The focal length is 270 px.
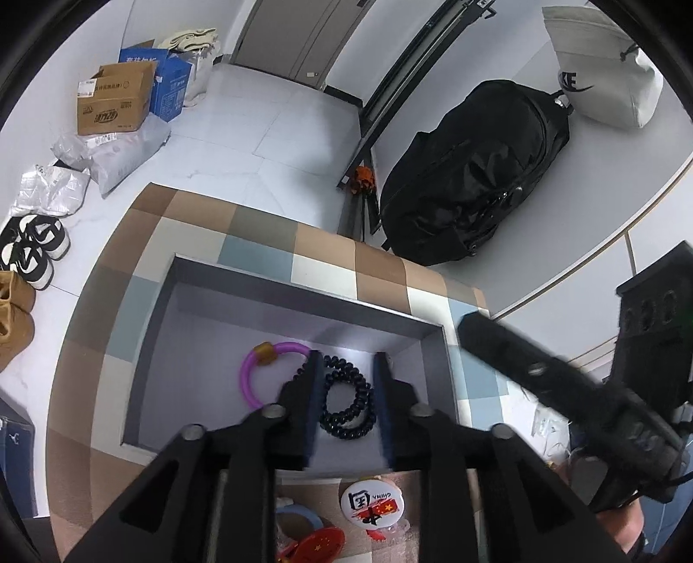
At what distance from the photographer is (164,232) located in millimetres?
178

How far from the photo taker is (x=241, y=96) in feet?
3.820

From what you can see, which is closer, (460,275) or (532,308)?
(532,308)

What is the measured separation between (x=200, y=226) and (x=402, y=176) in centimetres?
46.1

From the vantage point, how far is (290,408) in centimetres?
8.1

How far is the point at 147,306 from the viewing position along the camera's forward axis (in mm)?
147

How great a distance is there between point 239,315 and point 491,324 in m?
0.144

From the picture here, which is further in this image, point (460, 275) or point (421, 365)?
point (460, 275)

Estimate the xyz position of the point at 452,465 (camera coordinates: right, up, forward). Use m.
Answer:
(0.027, -0.043, 0.053)

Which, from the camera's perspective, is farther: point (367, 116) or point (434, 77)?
point (367, 116)

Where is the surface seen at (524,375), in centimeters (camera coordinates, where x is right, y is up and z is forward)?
(7.1, -3.2, 8.6)

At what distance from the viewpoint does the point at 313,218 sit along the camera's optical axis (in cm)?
89.8

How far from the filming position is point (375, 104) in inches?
63.81

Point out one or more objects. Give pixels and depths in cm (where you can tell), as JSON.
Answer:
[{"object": "purple ring", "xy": [268, 372]}, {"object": "round white badge", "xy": [367, 505], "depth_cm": 13.5}, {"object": "blue-rimmed ring", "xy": [298, 518]}, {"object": "black bead bracelet", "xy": [347, 402]}, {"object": "grey box", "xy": [289, 299], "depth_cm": 15.1}, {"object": "red disc", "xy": [316, 548]}]

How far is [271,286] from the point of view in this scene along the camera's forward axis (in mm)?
140

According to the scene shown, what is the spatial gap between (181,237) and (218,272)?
95mm

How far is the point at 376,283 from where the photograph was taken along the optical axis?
10.45 inches

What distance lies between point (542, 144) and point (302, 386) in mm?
452
